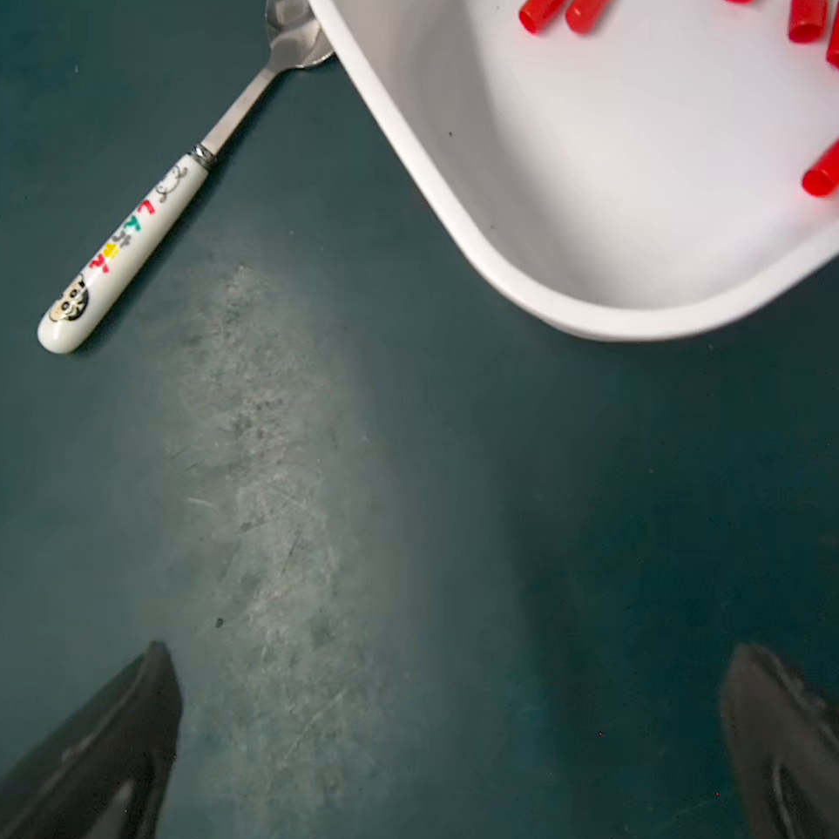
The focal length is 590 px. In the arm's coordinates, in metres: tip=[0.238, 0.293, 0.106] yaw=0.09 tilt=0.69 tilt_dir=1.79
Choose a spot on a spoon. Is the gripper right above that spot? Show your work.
Spoon: at (152, 208)
Where the gripper would land: (472, 597)
Gap right in the picture ≈ -0.119 m
Gap up in the picture ≈ 0.126 m
Picture right, in the arm's axes = (cos(yaw), sin(yaw)) = (cos(0.09), sin(0.09)) = (0.996, 0.090)
Picture up, in the arm's axes = (-sin(yaw), cos(yaw)) = (-0.090, 0.996)
Move = gap right × picture right + gap up × picture up = -0.119 × (0.996, 0.090) + 0.126 × (-0.090, 0.996) = (-0.130, 0.115) m
New position = tip + move = (0.238, 0.293) + (-0.130, 0.115) = (0.108, 0.408) m
Distance to move = √((-0.130)² + 0.115²) = 0.174 m
Lined up (within 0.02 m)? 0.174 ≥ 0.02, so no
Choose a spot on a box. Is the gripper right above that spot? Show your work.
Box: at (587, 208)
Where the gripper would land: (472, 597)
Gap right in the picture ≈ 0.040 m
Gap up in the picture ≈ 0.122 m
Picture right, in the arm's axes = (cos(yaw), sin(yaw)) = (cos(0.09), sin(0.09)) = (0.996, 0.090)
Picture up, in the arm's axes = (-sin(yaw), cos(yaw)) = (-0.090, 0.996)
Move = gap right × picture right + gap up × picture up = 0.040 × (0.996, 0.090) + 0.122 × (-0.090, 0.996) = (0.029, 0.125) m
New position = tip + move = (0.238, 0.293) + (0.029, 0.125) = (0.267, 0.418) m
Distance to move = √(0.029² + 0.125²) = 0.128 m
Lined up (within 0.02 m)? 0.128 ≥ 0.02, so no
